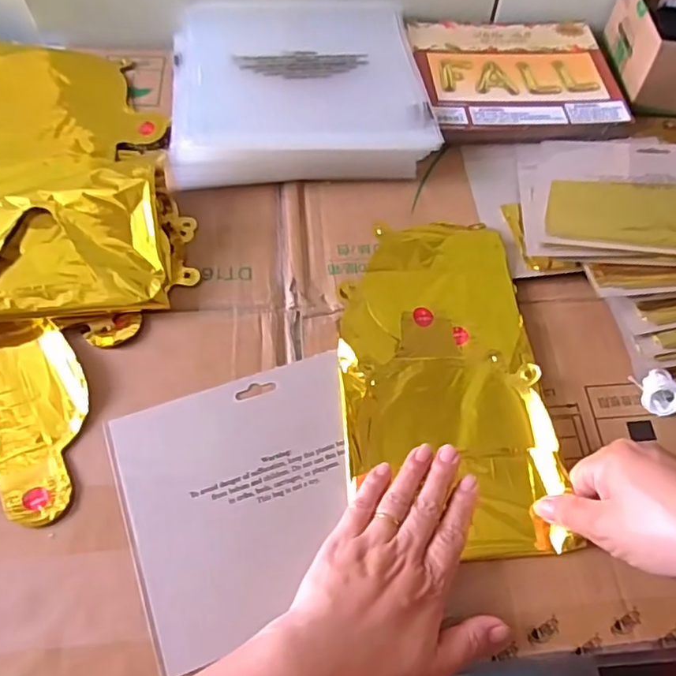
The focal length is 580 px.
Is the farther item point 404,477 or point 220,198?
point 220,198

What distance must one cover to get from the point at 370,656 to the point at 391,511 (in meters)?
0.087

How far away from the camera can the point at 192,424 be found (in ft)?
1.293

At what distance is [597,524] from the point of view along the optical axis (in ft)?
1.031

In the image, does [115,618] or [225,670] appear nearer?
[225,670]

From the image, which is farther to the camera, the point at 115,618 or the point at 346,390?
the point at 346,390

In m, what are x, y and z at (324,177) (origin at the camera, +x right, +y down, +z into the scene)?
(-0.011, -0.137, 0.515)

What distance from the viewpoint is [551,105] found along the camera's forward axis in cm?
56.7

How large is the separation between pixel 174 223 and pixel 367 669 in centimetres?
37.0

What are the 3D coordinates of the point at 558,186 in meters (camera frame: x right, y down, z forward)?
(0.188, -0.128, 0.494)

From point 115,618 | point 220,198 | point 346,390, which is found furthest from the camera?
point 220,198

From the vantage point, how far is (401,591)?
30.7 cm

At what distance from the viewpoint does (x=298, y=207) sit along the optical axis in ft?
1.676

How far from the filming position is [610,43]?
0.627 m

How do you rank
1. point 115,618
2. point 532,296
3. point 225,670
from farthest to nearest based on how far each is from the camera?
point 532,296, point 115,618, point 225,670

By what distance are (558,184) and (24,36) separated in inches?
23.31

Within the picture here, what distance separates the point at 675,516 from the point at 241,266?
1.139 ft

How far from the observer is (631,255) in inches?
17.02

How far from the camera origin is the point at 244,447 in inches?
15.19

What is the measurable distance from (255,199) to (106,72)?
0.742ft

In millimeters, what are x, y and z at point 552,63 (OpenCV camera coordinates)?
(219, -277, 601)

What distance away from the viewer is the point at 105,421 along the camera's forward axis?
0.394 meters

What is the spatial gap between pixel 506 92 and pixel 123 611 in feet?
1.782
